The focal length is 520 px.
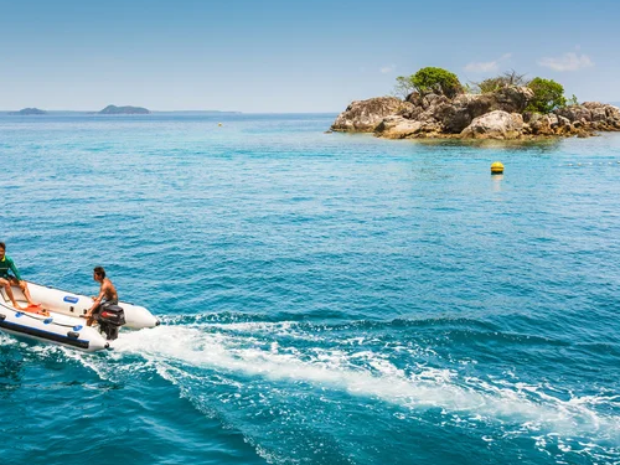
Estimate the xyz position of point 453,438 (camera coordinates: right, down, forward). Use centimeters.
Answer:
(343, 493, 1250)

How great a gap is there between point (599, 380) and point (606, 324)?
4.38 meters

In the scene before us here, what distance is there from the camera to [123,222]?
33.5m

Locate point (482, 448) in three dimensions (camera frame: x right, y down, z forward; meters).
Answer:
(4.02, 5.01, 12.12)

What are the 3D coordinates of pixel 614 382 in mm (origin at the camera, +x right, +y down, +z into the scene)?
(8738, 4307, 14988)

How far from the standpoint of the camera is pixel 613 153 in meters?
70.6

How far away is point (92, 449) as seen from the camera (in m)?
12.3

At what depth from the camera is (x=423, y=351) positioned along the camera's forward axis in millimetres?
16750

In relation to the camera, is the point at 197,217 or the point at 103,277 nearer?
the point at 103,277

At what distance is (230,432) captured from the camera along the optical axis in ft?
42.2

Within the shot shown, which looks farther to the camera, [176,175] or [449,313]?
[176,175]

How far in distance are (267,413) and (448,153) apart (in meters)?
63.8

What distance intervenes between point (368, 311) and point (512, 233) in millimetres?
14917

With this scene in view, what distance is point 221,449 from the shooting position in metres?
12.2

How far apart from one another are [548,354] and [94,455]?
13.5m

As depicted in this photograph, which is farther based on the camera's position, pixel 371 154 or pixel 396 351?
pixel 371 154

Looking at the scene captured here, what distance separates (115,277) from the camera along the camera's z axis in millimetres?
23465

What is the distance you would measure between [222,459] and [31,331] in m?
9.46

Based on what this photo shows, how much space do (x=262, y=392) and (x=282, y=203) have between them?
2634cm

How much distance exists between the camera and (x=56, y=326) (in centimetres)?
1711

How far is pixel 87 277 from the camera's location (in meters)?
23.5

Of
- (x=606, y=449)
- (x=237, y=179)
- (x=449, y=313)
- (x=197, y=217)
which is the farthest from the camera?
(x=237, y=179)

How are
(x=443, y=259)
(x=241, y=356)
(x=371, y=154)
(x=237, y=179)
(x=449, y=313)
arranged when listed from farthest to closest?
(x=371, y=154), (x=237, y=179), (x=443, y=259), (x=449, y=313), (x=241, y=356)
